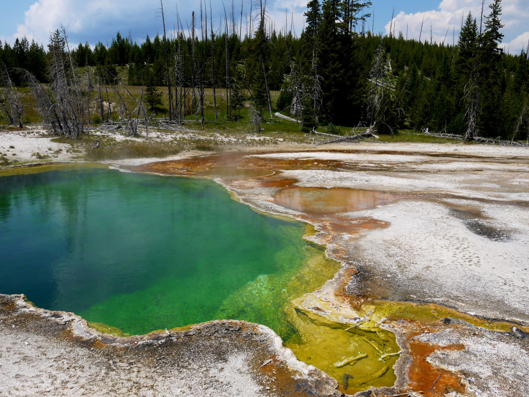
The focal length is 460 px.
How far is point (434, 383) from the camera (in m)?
3.740
